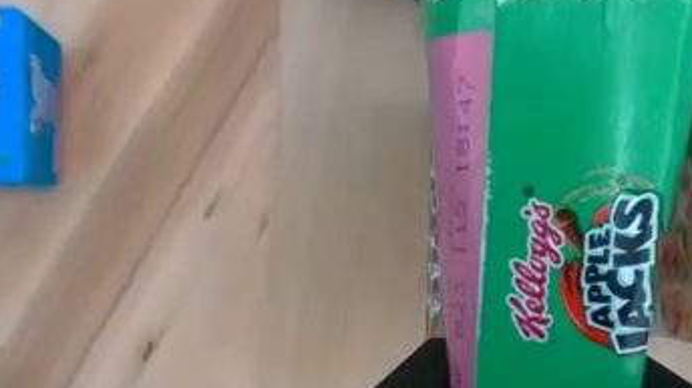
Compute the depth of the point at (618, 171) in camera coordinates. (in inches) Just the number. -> 2.8
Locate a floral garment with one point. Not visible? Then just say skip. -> skip
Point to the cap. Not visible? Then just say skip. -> skip
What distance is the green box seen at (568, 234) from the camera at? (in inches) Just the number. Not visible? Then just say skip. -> 2.9
